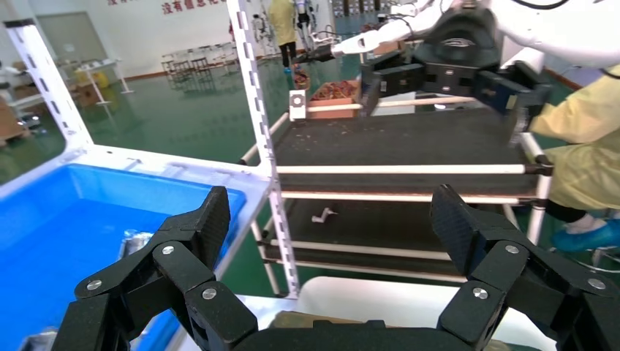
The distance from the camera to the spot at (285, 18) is 192.9 in.
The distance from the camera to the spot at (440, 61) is 11.2 in.
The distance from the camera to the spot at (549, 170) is 36.0 in.
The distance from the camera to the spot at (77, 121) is 28.5 in.
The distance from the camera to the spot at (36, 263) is 18.1 in.
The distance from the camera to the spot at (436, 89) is 11.7 in.
